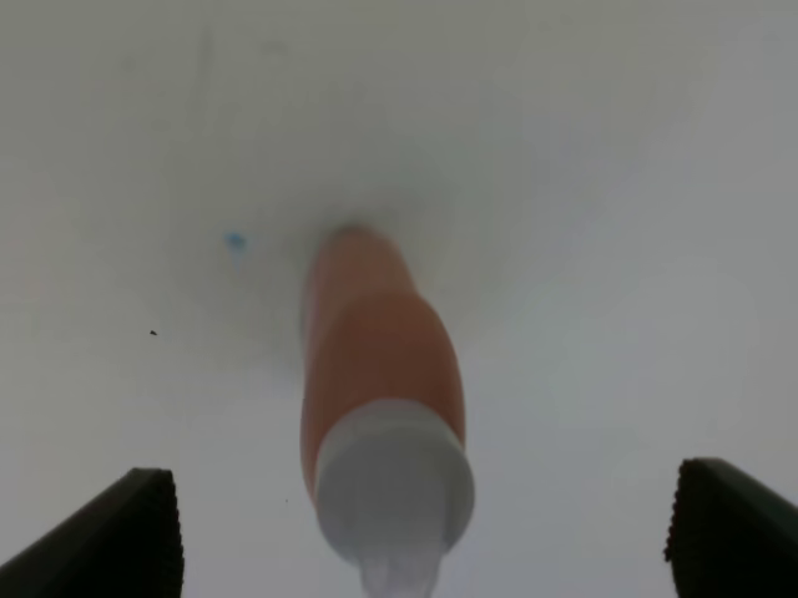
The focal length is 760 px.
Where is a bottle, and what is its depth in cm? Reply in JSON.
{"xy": [389, 480], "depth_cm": 11.6}
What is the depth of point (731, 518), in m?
0.10
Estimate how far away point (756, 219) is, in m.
0.23
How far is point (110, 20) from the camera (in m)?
0.20
